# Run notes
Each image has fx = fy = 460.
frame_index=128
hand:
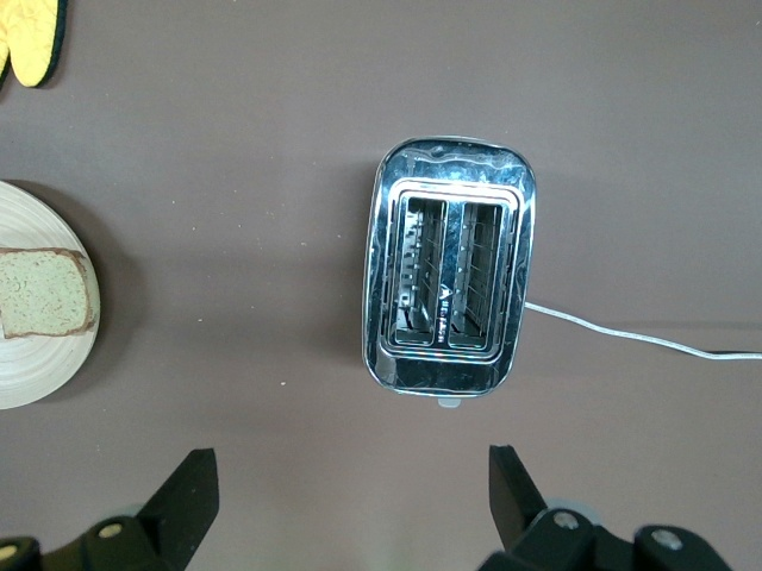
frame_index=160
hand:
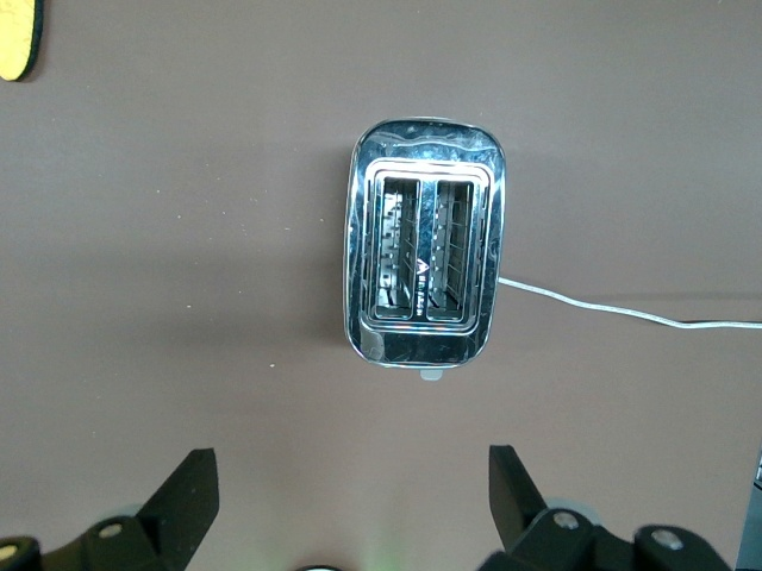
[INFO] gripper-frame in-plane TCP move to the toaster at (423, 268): right by 5.3 cm / up by 4.4 cm
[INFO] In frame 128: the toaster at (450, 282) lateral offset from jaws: right by 7.6 cm
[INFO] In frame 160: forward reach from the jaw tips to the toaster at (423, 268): 30.2 cm
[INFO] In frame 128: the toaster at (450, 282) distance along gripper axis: 27.6 cm
